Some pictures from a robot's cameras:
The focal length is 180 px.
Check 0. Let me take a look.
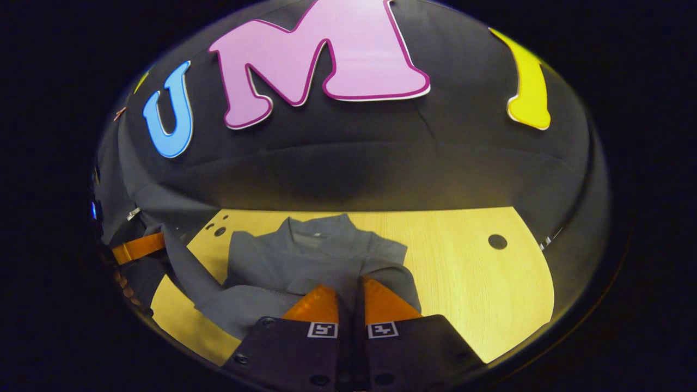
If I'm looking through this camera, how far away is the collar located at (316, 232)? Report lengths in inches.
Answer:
Approximately 17.1 inches.
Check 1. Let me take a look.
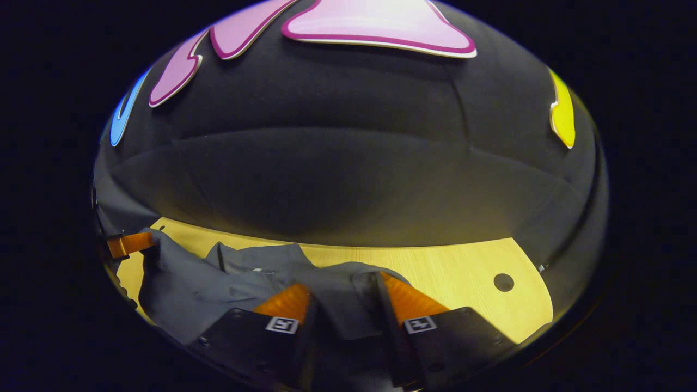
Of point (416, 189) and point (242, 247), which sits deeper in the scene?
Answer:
Farther: point (242, 247)
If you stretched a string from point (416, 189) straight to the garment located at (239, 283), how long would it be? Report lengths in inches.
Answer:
About 12.0 inches, straight-line.
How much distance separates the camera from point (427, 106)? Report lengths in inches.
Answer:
It's roughly 5.4 inches from the lens.
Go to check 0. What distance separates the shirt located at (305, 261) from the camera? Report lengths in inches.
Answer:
Estimated at 13.7 inches.
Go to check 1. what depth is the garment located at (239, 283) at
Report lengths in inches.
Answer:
Estimated at 8.2 inches.
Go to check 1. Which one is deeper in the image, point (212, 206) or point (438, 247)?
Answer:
Point (438, 247) is further.
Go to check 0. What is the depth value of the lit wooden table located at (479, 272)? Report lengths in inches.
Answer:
Estimated at 10.3 inches.
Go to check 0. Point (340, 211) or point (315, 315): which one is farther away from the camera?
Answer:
Point (340, 211), it's more distant.
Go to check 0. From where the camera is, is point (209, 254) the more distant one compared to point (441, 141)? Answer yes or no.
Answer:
Yes.
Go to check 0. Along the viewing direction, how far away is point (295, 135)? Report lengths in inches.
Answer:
Estimated at 12.1 inches.
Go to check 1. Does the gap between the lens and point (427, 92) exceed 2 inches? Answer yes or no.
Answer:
Yes.
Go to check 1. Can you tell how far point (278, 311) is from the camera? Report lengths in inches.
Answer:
Looks like 3.1 inches.
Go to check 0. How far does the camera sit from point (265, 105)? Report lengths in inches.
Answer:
About 10.0 inches from the camera.
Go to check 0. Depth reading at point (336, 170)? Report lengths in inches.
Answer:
Its depth is about 14.5 inches.
